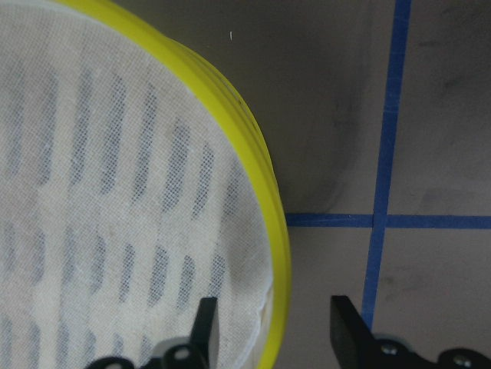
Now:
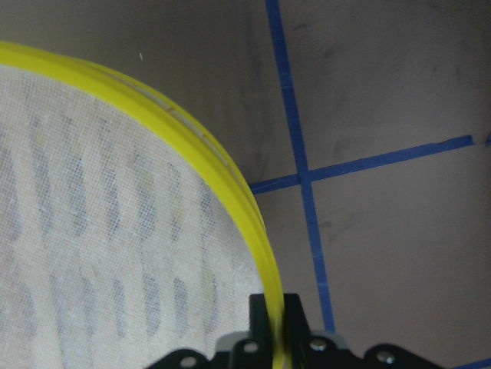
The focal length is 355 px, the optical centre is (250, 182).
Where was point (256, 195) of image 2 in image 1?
[318, 228]
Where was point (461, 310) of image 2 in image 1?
out of view
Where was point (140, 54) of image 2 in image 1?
[230, 33]
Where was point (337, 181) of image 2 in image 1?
[416, 234]
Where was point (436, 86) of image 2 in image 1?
out of view
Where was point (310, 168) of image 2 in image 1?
[389, 212]
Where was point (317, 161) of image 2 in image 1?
[399, 206]
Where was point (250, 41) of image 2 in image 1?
[363, 46]
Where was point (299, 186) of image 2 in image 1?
[370, 229]
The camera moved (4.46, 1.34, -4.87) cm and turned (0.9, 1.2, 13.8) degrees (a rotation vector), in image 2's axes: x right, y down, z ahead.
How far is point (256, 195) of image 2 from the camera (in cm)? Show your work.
Match in image 1: (318, 228)
Lens distortion: small
With the camera's turn undone = (318, 228) rotated by (-0.9, -1.2, -13.8) degrees = (320, 217)
Shift in x = 320 - 256 = 64 px
Pixels from centre = 320 - 250 = 70 px
Depth = (focal length * move right - pixels from centre * move ahead) / shift = (355 * 4.46 - 70 * (-4.87)) / 64 = (1583.3 - (-340.9)) / 64 = 1924.2 / 64 = 30.1 cm
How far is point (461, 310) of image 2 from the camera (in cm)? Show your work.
Match in image 1: out of view, so can't triangulate
Depth ~ 34.8 cm
